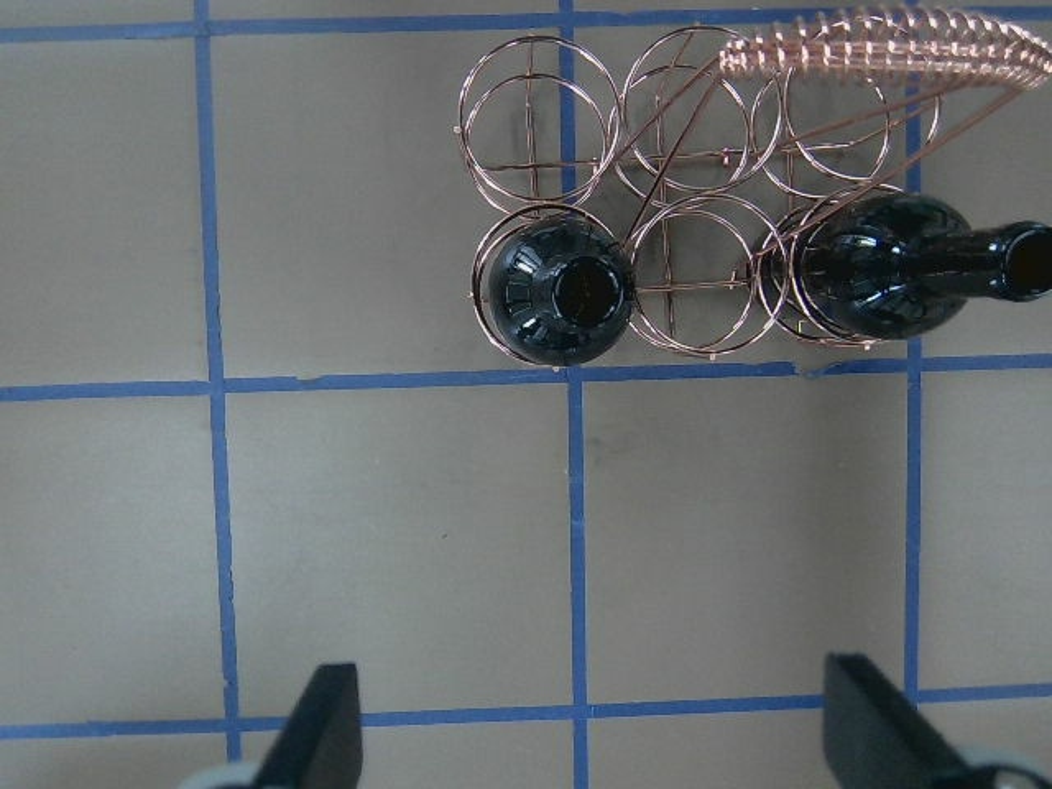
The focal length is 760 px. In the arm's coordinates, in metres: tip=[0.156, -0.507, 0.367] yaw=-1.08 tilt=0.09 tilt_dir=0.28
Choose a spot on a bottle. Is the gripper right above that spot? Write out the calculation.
Bottle: at (561, 275)
Going straight down, the gripper lands at: (539, 474)
Offset right in the picture ~ 0.002 m
Offset up in the picture ~ 0.100 m
Picture right, in the arm's axes = (cos(yaw), sin(yaw)) = (cos(-1.08), sin(-1.08)) = (0.471, -0.882)
Picture up, in the arm's axes = (-sin(yaw), cos(yaw)) = (0.882, 0.471)
Move = offset right * picture right + offset up * picture up = 0.002 * (0.471, -0.882) + 0.100 * (0.882, 0.471) = (0.089, 0.045) m
Goal = tip + move = (0.156, -0.507) + (0.089, 0.045) = (0.245, -0.462) m
Distance to move = sqrt(0.089**2 + 0.045**2) = 0.100 m
Lined up (within 0.02 m)? 0.100 >= 0.02, so no
